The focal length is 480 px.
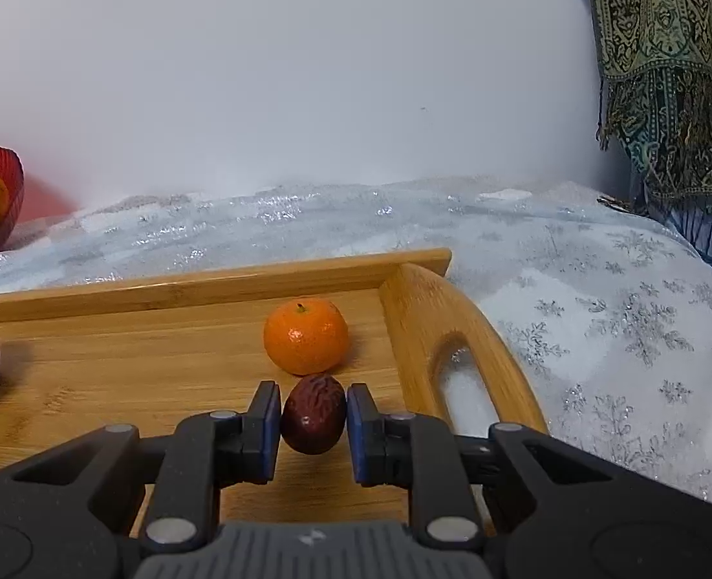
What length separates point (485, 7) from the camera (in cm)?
47.6

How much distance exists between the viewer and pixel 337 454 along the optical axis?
172mm

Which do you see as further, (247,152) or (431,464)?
(247,152)

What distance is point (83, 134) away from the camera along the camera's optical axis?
1.672 ft

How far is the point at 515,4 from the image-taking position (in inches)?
18.68

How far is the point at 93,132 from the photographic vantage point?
1.676 feet

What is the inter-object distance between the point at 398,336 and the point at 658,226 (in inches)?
12.25

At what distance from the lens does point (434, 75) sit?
0.516m

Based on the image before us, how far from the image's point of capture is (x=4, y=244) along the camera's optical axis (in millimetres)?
421

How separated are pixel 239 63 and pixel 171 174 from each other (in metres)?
0.161

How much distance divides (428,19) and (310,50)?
0.140 meters

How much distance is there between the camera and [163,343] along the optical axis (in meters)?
0.236

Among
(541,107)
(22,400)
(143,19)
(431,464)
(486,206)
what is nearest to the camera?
(431,464)

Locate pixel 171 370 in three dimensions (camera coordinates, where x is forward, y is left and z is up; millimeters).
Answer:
(217, 88, -39)

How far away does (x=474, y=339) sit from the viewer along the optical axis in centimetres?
18.2

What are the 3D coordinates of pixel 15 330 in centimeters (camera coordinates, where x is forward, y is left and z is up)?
(24.9, 21.4, -2.7)

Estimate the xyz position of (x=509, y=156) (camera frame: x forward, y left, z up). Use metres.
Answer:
(0.571, -0.196, 0.166)

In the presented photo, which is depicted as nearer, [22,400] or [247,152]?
[22,400]

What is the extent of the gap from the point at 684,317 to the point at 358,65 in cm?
42.4

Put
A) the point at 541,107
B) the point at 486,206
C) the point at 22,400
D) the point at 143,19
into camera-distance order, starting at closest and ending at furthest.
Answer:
1. the point at 22,400
2. the point at 486,206
3. the point at 143,19
4. the point at 541,107

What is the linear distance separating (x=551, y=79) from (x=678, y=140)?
19.4cm

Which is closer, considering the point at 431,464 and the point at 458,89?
the point at 431,464

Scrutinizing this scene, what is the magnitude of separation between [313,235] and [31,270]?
0.803ft
